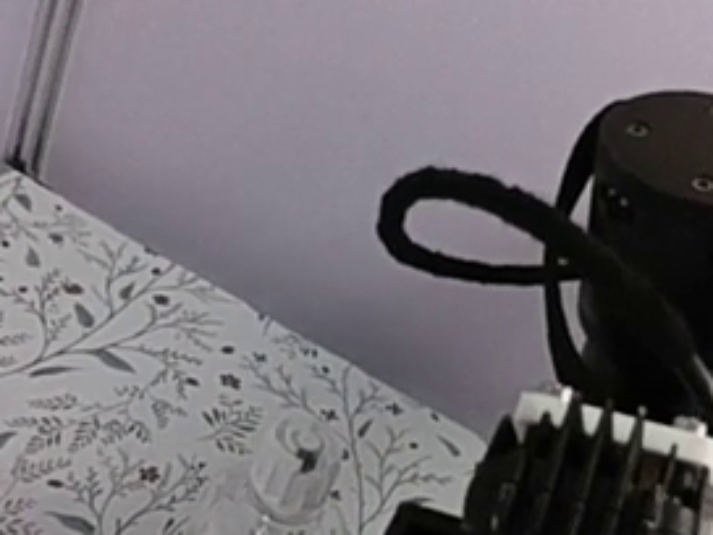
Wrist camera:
Camera distance of the spot at pixel <305, 211> (millimetres)? Leave out the unit.
789
please estimate depth for the spot at pixel <242, 66>
(in millimetres) Leave out the unit.
768
Find the depth of the spot at pixel <103, 93>. (in millimetres) Leave out the unit.
831
which one closer to camera, the spot at pixel <507, 531> or the spot at pixel <271, 69>?
spot at pixel <507, 531>
Please compute the straight-line distance between the spot at pixel <271, 69> and the spot at pixel <242, 66>. (in millimetres) Leave out the unit.
28
Determine the distance from the spot at pixel <103, 93> to the spot at pixel <297, 3>. (in millimetres) Leave out the unit.
223
distance camera the spot at pixel <433, 135>
(in millimetres) Leave out the unit.
723
Give an estimate of the distance between the spot at pixel <507, 531> and the spot at pixel <305, 211>. (in millimetres) Leave out the unit.
674
